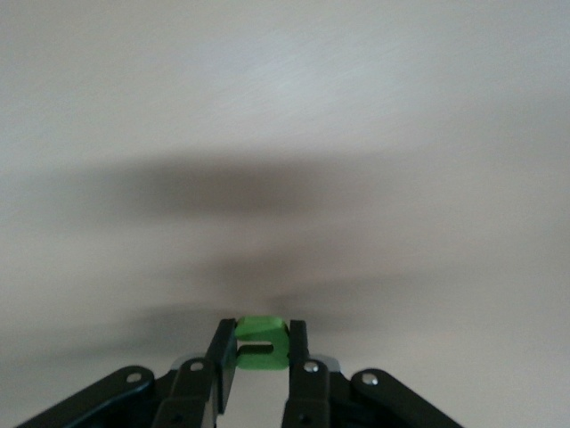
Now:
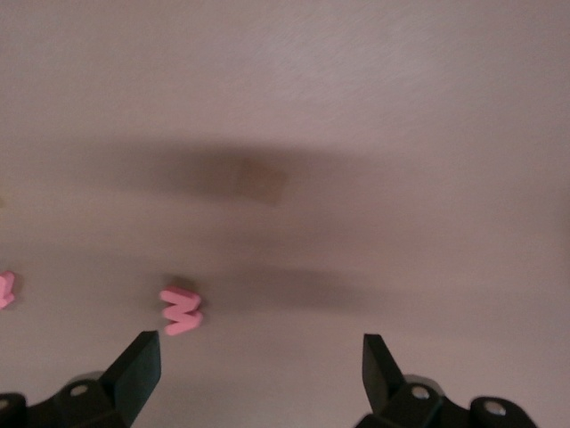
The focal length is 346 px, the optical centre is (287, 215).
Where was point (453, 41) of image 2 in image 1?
[430, 127]
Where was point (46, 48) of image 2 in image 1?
out of view
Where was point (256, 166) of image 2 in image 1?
[235, 316]
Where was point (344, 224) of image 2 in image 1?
[355, 354]
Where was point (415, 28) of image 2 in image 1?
[381, 124]
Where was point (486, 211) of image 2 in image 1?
[518, 300]
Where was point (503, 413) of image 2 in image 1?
on the gripper
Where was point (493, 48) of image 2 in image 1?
[478, 123]
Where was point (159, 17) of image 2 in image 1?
[81, 184]
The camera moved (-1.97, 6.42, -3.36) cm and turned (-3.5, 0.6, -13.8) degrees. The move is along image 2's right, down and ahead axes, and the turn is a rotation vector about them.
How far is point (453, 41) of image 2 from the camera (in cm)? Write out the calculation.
Match in image 1: (430, 127)
Lens distortion: small
Without the rotation = (430, 127) rotated by (3.5, -0.6, 13.8) degrees = (447, 142)
Shift in y = 142 - 41 = 101 px
Pixels from centre = 142 - 215 = -73 px
Depth = (focal length × move down - pixels from centre × move ahead) / shift = (346 × 6.42 - (-73) × (-3.36)) / 101 = (2221.32 - 245.28) / 101 = 1976.04 / 101 = 19.6 cm
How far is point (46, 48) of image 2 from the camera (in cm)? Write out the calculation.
Match in image 1: out of view, so can't triangulate
Estimated depth ≈ 19.8 cm
